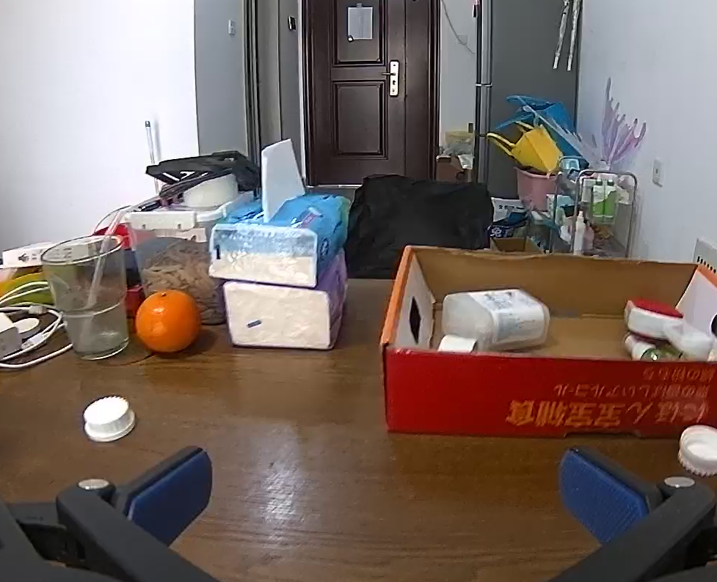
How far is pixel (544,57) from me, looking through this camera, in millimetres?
2784 mm
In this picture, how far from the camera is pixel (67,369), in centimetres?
49.0 cm
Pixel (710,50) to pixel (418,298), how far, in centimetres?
145.0 cm
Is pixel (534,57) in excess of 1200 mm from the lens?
Yes
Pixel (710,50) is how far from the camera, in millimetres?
1288 mm
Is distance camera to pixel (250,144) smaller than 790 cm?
Yes
